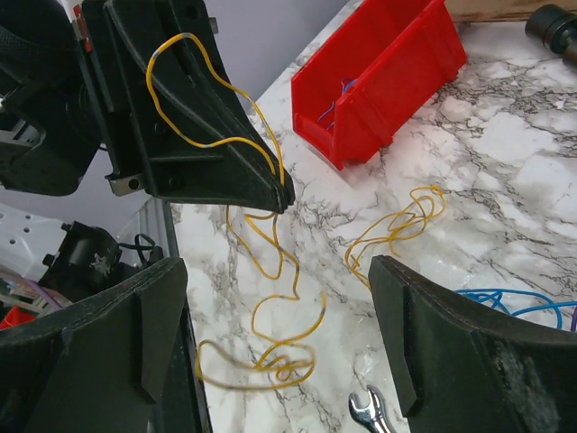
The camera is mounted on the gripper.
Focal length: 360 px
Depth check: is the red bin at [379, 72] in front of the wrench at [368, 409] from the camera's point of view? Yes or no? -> No.
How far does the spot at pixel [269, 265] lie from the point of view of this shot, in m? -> About 0.387 m.
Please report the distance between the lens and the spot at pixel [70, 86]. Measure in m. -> Somewhere near 0.230 m.
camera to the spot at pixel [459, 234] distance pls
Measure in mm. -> About 265 mm from the camera.
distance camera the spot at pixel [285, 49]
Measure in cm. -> 67.8 cm, roughly.
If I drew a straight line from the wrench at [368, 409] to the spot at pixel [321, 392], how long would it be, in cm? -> Close to 4.3 cm.
